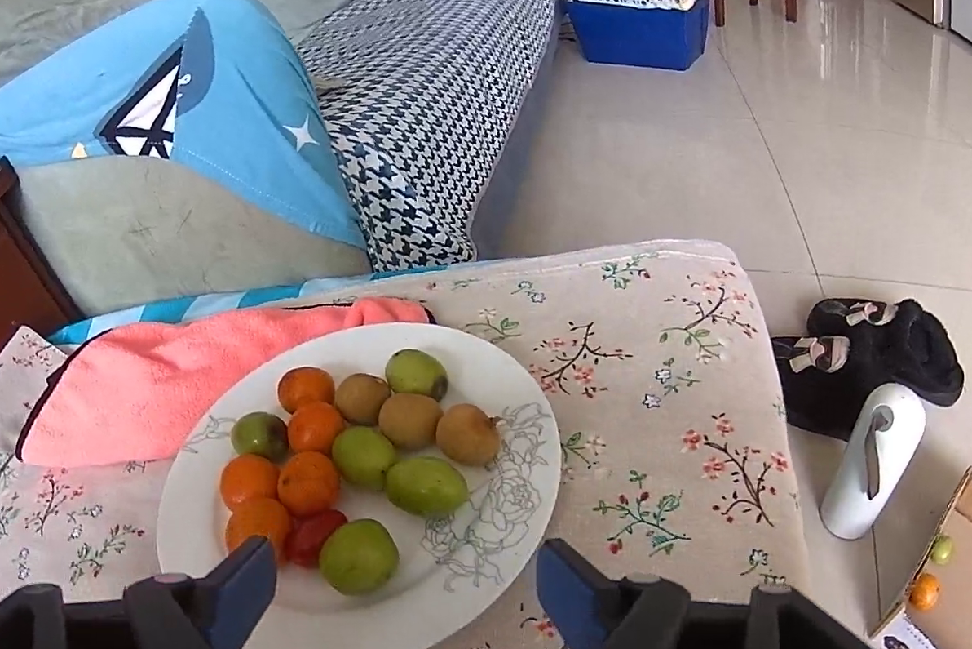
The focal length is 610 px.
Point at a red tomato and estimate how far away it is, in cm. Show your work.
Position in the image: (305, 544)
Edges: (295, 562), (330, 510)
Apparent span = √((330 - 295)² + (562 - 510)²) = 63 px
Physical span ≈ 2.8 cm
Depth = focal length × physical span / apparent span = 610 × 2.8 / 63 = 27.1 cm
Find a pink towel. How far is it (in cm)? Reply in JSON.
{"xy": [133, 393], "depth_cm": 36.9}
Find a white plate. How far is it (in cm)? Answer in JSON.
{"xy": [454, 562], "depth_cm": 24.8}
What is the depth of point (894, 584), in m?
0.440
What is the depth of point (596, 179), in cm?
106.7
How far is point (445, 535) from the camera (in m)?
0.264
